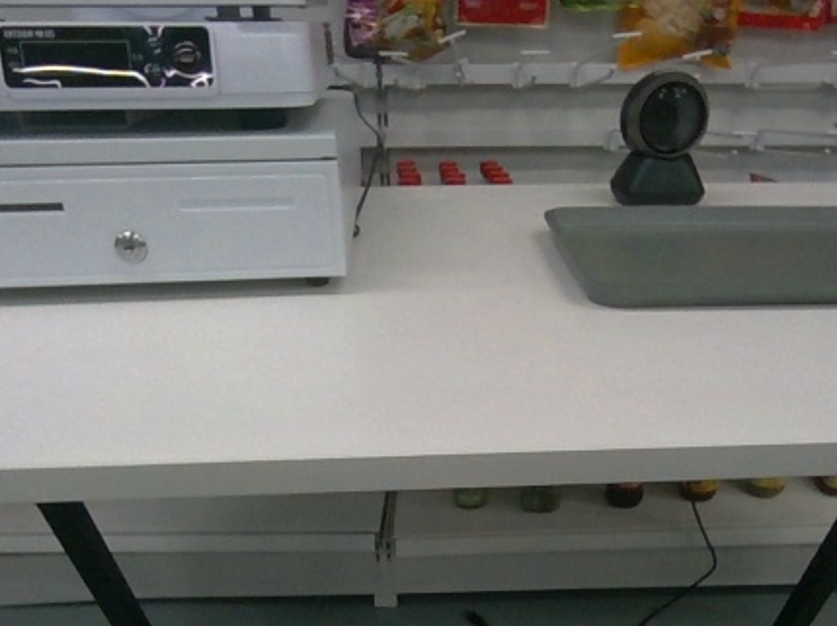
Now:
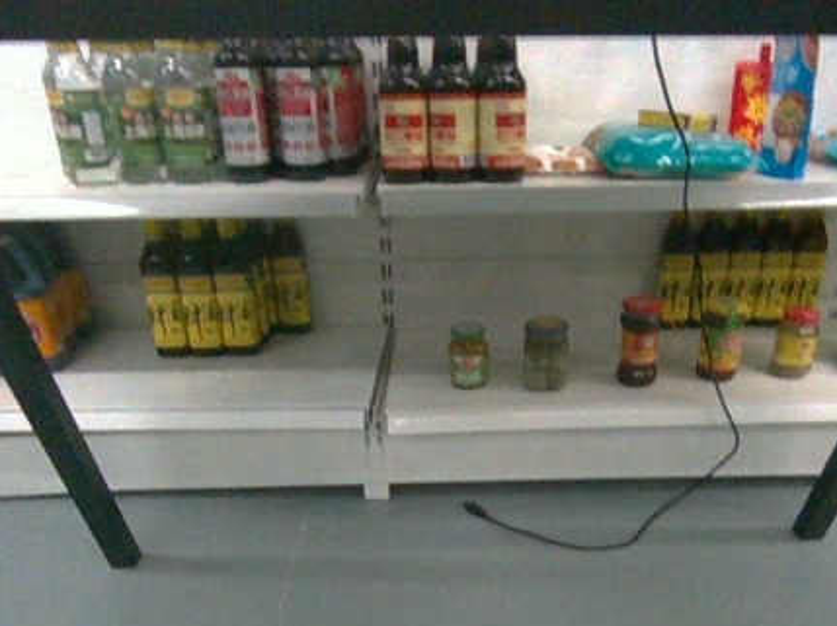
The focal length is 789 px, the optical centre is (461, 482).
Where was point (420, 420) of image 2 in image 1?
[425, 542]
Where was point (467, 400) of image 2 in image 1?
[468, 521]
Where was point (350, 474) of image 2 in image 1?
[361, 585]
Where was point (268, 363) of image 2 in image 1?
hidden
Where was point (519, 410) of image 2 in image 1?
[517, 533]
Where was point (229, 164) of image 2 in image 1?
hidden
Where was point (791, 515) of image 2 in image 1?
out of view
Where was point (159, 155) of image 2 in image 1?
hidden
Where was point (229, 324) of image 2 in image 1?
hidden
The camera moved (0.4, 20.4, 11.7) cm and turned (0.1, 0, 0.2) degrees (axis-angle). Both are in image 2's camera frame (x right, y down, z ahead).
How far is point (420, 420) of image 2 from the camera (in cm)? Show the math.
Same point in image 1: (425, 542)
Lens distortion: small
With the camera's turn undone = (425, 542) rotated by (-0.1, 0, -0.2) degrees = (425, 544)
Shift in y = 544 − 420 = 124 px
Pixels from centre = 544 − 482 = 62 px
Depth = (focal length × move down − pixels from centre × move ahead) ÷ shift = (789 × 20.4 − 62 × 11.7) ÷ 124 = (16095.6 − 725.4) ÷ 124 = 15370.2 ÷ 124 = 124.0 cm
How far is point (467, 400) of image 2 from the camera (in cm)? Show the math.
Same point in image 1: (468, 521)
Lens distortion: small
With the camera's turn undone = (468, 521) rotated by (-0.1, 0, -0.2) degrees = (468, 522)
Shift in y = 522 − 400 = 122 px
Pixels from centre = 522 − 482 = 40 px
Depth = (focal length × move down − pixels from centre × move ahead) ÷ shift = (789 × 20.4 − 40 × 11.7) ÷ 122 = (16095.6 − 468) ÷ 122 = 15627.6 ÷ 122 = 128.1 cm
